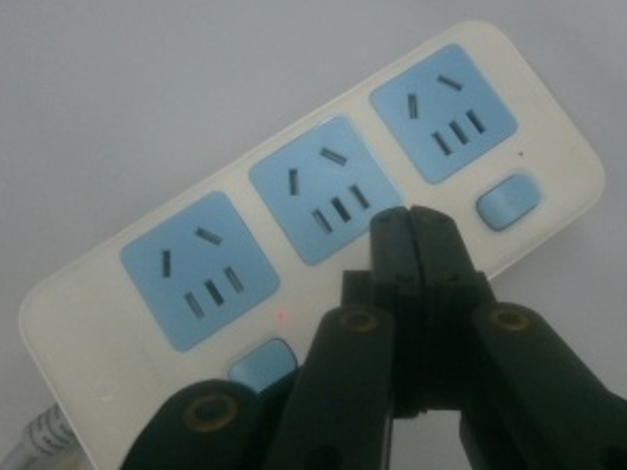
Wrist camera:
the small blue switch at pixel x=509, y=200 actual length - 2 cm
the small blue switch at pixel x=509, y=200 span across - 1 cm
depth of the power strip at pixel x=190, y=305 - 13 cm
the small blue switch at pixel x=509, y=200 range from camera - 14 cm
